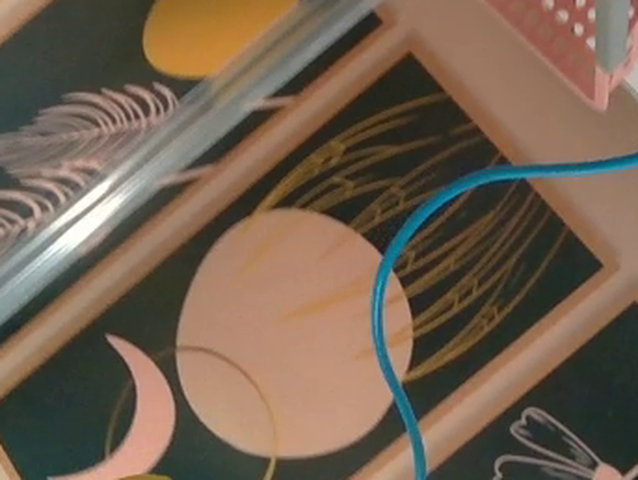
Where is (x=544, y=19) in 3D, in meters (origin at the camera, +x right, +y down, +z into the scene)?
(0.154, -0.152, 0.487)

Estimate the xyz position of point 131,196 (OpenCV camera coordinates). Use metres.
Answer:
(-0.203, -0.048, 0.840)

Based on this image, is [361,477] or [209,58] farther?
[209,58]

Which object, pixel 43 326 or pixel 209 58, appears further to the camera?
pixel 43 326

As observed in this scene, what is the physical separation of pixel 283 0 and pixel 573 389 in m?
0.491

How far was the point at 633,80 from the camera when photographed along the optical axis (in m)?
0.599

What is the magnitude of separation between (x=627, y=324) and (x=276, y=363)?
0.353m

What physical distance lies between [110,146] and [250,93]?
15.4 centimetres

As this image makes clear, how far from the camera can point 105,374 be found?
2.694ft

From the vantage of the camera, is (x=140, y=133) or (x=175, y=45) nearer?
(x=175, y=45)

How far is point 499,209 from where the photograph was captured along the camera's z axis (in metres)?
0.724

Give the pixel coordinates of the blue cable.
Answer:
(400, 399)

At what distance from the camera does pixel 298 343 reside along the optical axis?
2.507 feet

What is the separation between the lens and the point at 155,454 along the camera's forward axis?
788 mm

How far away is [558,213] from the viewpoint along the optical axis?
2.312 ft

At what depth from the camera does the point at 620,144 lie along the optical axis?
69.5 centimetres

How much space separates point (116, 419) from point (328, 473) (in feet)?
0.779

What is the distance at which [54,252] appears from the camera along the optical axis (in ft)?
2.759
